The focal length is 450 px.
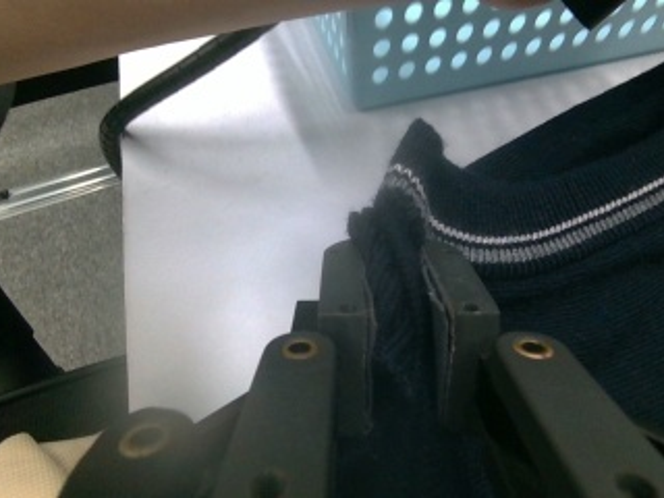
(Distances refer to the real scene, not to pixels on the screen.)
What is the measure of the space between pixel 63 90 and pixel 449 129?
1.304 metres

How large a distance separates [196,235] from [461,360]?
6.39 inches

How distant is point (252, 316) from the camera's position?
0.190 metres

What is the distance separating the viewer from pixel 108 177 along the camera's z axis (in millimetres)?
1212

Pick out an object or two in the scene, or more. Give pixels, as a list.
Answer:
- garment (656,281)

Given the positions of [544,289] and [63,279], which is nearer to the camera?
[544,289]

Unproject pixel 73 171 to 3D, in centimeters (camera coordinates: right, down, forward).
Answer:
(-69.6, -21.1, 123.6)

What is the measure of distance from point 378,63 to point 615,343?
0.167 metres

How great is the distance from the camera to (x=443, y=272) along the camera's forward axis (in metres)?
0.096

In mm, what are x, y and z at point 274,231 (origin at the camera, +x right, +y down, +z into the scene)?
(-26, -8, 213)

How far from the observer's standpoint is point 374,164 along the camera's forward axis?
0.765 feet

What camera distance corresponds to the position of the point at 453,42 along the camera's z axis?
229mm

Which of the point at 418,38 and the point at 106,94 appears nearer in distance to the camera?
the point at 418,38

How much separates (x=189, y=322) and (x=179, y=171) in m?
0.089

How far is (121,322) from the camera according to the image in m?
0.961

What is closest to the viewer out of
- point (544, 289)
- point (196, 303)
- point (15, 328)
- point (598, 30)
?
point (544, 289)

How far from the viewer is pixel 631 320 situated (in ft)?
0.498

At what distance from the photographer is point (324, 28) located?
0.869 ft
